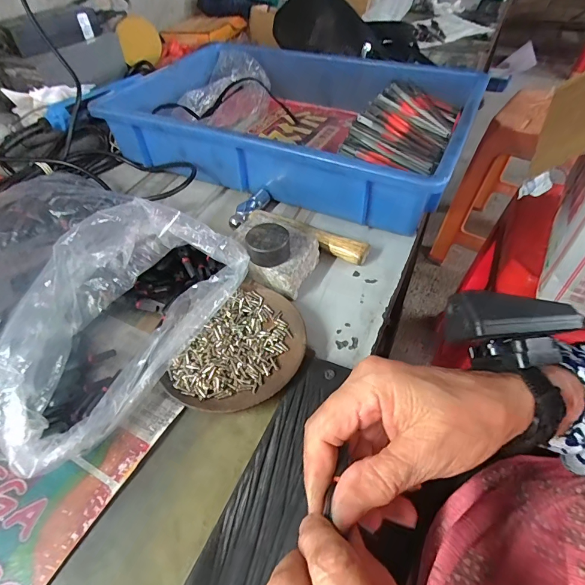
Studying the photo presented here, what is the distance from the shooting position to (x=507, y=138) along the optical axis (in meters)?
0.98

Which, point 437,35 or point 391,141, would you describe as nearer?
point 391,141

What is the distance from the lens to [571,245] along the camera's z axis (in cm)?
42.4

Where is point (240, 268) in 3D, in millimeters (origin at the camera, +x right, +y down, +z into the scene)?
(-45, -21, 319)

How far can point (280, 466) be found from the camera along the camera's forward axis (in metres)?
0.23

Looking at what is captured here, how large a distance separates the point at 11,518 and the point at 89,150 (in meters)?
0.43

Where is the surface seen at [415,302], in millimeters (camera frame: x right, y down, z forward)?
(393, 34, 1190)

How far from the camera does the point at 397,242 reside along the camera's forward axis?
38.8 centimetres

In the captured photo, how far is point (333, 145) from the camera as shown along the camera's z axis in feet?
1.74

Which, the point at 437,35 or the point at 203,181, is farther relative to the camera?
the point at 437,35

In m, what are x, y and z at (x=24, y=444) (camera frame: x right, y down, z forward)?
(-0.163, 0.092, 0.225)

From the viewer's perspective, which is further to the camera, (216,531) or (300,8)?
(300,8)

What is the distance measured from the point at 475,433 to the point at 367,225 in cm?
26.1

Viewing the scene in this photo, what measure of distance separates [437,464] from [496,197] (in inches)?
66.43

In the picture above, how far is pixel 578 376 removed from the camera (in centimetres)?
22.4

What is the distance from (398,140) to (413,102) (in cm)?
10.4

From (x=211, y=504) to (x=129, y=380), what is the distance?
0.10 metres

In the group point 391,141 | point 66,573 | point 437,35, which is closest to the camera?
point 66,573

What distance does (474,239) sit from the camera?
3.857ft

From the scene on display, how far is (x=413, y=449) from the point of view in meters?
0.18

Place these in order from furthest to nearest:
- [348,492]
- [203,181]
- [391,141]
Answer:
[203,181], [391,141], [348,492]

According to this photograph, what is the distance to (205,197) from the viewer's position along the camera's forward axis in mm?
457

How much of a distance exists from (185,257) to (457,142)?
28.6 cm
